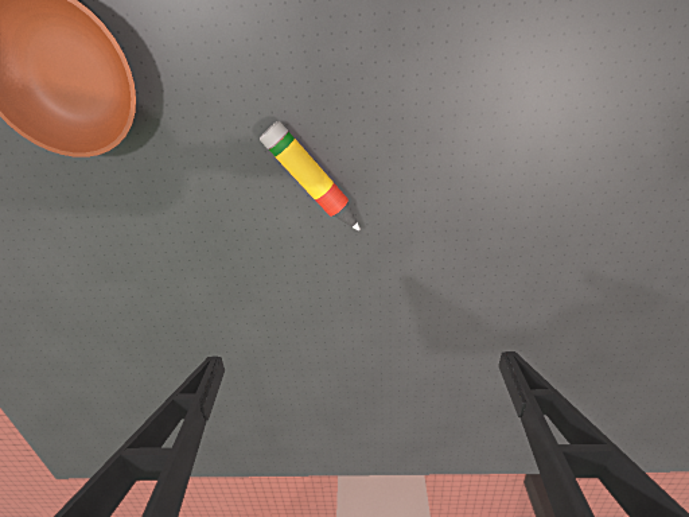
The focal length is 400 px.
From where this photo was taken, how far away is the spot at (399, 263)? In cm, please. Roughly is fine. 34 centimetres
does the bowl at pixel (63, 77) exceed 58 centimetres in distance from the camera No
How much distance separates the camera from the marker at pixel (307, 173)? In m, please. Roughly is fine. 0.28 metres
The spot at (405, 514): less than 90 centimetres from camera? No
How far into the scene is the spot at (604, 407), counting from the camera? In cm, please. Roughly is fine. 43 centimetres
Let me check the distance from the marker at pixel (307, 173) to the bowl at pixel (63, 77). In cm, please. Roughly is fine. 17 centimetres
